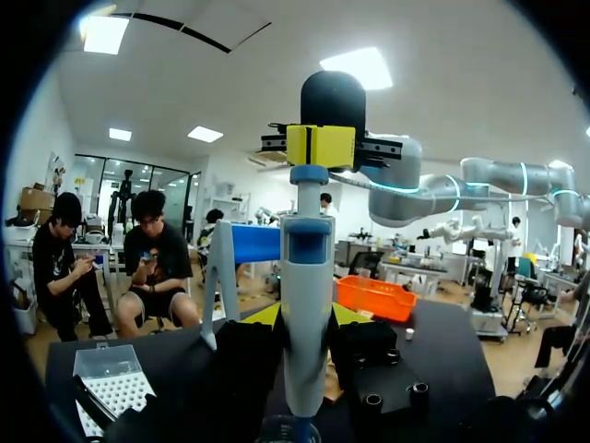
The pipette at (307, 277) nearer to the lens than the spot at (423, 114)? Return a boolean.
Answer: true
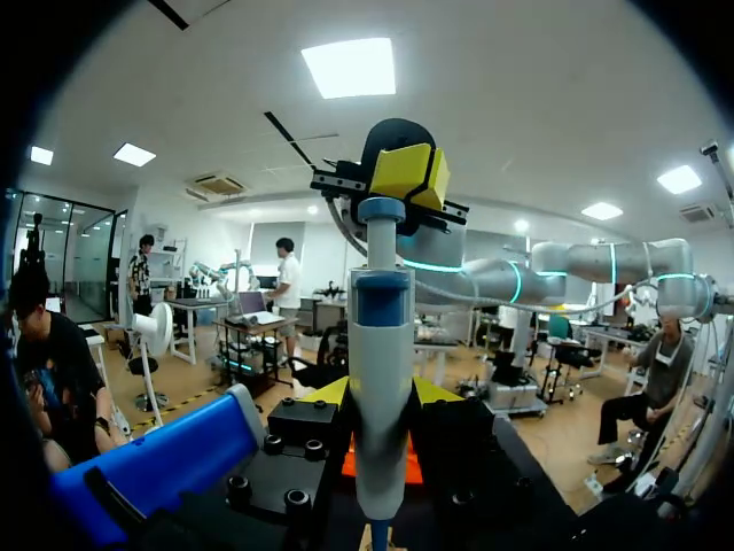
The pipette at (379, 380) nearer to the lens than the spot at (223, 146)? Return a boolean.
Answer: true
